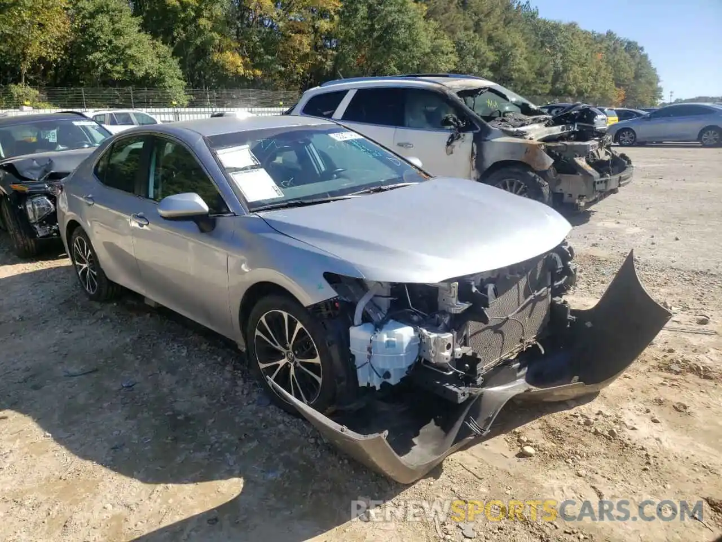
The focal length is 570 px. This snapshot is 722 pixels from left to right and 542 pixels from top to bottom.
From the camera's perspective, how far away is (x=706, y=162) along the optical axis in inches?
597

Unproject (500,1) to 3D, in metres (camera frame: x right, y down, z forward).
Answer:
(16.17, -31.13, 66.06)

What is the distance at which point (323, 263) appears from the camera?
302cm

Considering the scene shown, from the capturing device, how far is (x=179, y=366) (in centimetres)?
433

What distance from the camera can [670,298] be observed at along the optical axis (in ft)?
17.1

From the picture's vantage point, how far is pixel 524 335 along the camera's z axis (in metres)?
3.45

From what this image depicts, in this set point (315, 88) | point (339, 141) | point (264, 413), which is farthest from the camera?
point (315, 88)

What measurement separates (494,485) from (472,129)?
228 inches

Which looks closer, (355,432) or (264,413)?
(355,432)

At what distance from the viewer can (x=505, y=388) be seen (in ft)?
10.4

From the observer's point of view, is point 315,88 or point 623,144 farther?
point 623,144

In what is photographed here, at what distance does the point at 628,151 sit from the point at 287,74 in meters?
30.3

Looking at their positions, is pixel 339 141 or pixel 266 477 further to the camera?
pixel 339 141

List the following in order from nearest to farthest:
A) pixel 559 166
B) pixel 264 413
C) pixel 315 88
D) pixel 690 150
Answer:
pixel 264 413 < pixel 559 166 < pixel 315 88 < pixel 690 150

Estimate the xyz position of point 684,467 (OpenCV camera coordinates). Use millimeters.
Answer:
(1695, 1027, 2988)

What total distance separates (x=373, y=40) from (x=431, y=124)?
39.6m

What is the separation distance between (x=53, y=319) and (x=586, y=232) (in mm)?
6490

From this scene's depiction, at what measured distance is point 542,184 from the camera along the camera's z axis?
7469 millimetres

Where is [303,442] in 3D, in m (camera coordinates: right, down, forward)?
(-0.34, 1.00, 3.35)

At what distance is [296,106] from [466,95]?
8.81 feet

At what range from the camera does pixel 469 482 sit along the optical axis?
2953 millimetres

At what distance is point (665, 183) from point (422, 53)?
37.1 meters

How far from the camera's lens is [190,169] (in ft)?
13.1
